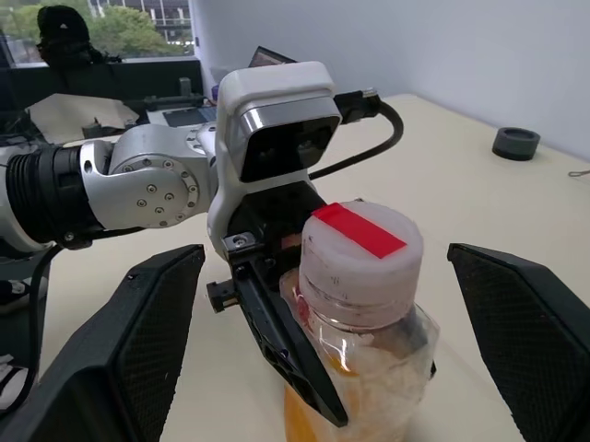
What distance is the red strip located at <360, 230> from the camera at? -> 118 mm
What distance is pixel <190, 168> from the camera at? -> 225 mm
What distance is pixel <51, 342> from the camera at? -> 279 mm
